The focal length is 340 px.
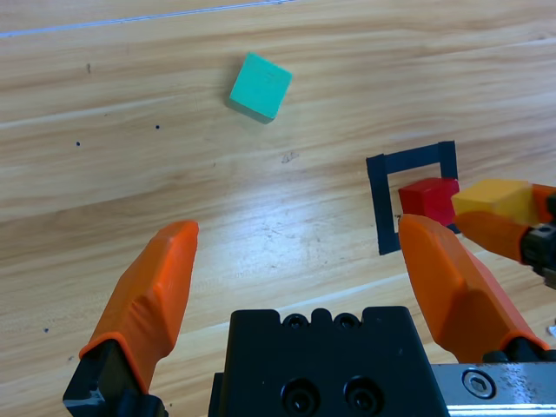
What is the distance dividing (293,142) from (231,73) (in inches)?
3.28

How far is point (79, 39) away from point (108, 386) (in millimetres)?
298

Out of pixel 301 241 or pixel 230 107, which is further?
pixel 301 241

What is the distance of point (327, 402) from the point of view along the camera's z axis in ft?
0.200

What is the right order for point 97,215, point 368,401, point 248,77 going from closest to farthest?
1. point 368,401
2. point 248,77
3. point 97,215

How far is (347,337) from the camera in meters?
0.074

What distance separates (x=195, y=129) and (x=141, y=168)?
59 millimetres

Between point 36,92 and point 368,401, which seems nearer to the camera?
point 368,401

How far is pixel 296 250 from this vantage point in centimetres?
34.0

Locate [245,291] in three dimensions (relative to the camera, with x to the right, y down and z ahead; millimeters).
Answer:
(-31, 79, 335)

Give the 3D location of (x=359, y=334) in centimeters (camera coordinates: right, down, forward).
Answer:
(1.8, 2.7, 7.5)

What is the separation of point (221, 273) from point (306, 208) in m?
0.103

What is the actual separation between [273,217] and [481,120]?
0.812 feet

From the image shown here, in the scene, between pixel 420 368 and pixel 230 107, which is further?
pixel 230 107

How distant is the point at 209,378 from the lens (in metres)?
0.339

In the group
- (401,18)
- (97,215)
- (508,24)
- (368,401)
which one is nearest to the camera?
(368,401)

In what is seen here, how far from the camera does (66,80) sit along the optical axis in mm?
279

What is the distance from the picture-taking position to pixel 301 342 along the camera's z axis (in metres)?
0.073

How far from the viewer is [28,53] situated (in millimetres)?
271

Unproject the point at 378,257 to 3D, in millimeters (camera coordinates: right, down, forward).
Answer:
(106, 49, 360)

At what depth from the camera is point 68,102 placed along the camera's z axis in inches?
11.08

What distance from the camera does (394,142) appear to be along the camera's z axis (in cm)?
34.5

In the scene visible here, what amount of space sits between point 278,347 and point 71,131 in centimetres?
29.1
